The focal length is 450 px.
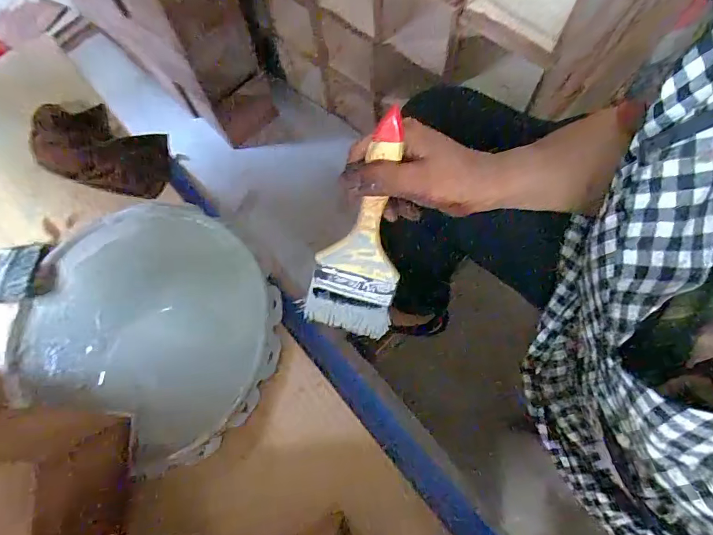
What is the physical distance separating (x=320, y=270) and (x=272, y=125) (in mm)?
696

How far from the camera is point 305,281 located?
93.7cm

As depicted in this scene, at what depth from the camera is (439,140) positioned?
0.321 m

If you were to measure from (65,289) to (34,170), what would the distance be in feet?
0.561

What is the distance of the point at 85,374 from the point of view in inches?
18.97

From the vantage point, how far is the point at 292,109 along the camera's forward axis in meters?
0.943

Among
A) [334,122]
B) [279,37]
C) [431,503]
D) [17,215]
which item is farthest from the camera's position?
[334,122]

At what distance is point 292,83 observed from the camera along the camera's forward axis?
0.889 m

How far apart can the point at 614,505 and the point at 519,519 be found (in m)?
0.515

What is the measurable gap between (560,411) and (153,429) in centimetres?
40.8

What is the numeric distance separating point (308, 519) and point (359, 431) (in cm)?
9.5

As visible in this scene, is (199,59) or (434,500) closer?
(434,500)

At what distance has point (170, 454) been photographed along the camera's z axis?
1.462ft

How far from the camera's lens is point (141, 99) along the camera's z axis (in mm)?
943

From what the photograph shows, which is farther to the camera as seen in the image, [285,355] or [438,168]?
[285,355]

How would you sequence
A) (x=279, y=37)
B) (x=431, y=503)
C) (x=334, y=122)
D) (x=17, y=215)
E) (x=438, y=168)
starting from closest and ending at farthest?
1. (x=438, y=168)
2. (x=431, y=503)
3. (x=17, y=215)
4. (x=279, y=37)
5. (x=334, y=122)

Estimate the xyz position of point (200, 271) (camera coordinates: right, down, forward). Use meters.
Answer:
(-0.180, 0.004, 0.514)

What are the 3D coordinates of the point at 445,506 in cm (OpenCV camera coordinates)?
(9.0, 24.2, 45.1)

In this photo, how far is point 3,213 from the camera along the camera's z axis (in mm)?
568

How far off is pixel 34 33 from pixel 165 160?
3.550ft

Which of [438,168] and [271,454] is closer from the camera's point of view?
[438,168]

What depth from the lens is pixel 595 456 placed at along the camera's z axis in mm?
430

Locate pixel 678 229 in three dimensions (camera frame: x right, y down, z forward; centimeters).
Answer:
(17.3, -2.1, 24.0)
